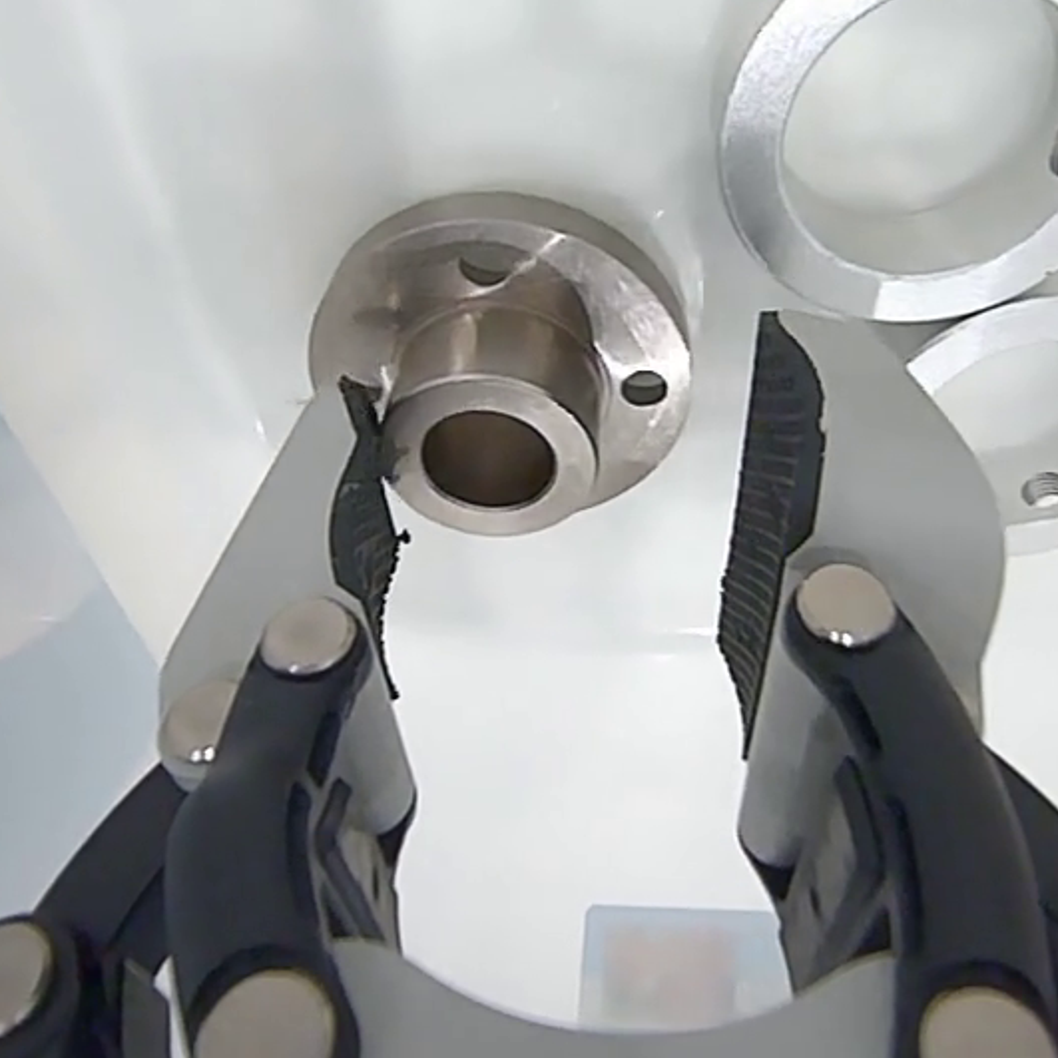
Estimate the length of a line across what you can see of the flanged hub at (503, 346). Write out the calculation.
Physical span: about 4.9 cm
Edge pixels: (401, 212), (617, 495)
Span in the image = sqrt((617 - 401)^2 + (495 - 212)^2) = 356 px
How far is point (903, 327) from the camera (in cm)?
13.3
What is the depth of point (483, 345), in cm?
11.9
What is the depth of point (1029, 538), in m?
0.151
